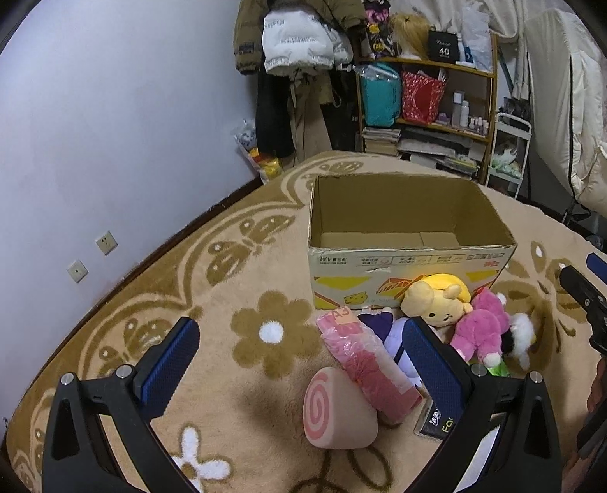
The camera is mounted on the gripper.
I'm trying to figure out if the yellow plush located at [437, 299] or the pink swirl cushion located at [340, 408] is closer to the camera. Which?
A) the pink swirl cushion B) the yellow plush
A) the pink swirl cushion
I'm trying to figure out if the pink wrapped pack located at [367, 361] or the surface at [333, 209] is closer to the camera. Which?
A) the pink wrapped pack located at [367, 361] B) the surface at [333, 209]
A) the pink wrapped pack located at [367, 361]
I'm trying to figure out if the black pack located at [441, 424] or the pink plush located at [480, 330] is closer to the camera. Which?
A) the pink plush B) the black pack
B) the black pack
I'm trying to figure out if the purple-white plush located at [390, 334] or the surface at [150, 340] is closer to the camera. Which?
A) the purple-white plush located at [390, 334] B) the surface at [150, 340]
A) the purple-white plush located at [390, 334]
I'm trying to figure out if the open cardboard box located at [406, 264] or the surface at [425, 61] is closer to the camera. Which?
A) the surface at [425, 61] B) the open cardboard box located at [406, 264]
B) the open cardboard box located at [406, 264]
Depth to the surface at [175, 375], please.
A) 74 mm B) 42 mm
A) 74 mm
